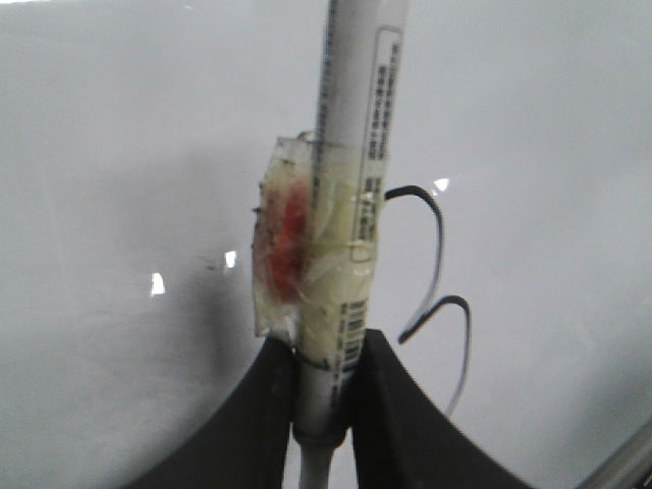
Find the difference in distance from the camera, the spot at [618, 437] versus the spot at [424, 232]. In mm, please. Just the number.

66

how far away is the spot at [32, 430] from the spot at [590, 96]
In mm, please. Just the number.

283

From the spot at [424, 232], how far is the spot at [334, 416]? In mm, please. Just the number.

115

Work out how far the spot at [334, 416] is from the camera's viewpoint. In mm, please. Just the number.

102

